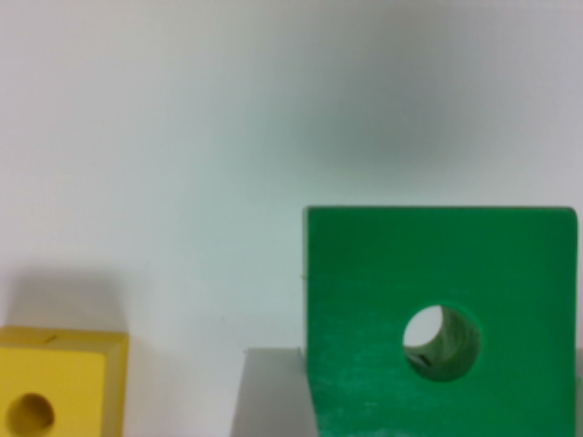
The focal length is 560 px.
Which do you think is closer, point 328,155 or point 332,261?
point 332,261

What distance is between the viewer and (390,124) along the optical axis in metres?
0.224

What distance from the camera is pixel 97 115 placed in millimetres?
221

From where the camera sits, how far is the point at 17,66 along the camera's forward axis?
219mm

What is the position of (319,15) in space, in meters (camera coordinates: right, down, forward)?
(0.011, -0.080, 0.222)

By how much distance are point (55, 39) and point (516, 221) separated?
0.618 feet

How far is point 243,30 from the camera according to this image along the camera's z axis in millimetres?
221

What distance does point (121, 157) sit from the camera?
222 millimetres

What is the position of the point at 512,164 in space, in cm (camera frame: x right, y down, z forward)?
(8.9, -2.1, 22.7)

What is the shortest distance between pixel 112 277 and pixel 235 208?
0.056 meters

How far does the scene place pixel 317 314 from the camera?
10.9 centimetres

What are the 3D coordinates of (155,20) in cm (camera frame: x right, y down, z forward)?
(-5.4, -7.7, 22.0)

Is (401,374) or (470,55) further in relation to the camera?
(470,55)

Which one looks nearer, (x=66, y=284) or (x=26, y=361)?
(x=26, y=361)

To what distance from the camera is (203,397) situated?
0.226m

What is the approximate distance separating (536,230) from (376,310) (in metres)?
0.035

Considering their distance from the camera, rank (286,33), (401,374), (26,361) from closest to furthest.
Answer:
(401,374) < (26,361) < (286,33)

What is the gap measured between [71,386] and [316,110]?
0.137m

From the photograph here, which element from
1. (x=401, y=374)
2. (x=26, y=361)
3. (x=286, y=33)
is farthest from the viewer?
(x=286, y=33)

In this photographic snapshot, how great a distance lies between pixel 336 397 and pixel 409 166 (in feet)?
0.443

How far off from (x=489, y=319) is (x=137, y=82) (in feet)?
0.545

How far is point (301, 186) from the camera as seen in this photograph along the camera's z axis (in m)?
0.224

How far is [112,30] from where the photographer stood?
220 mm
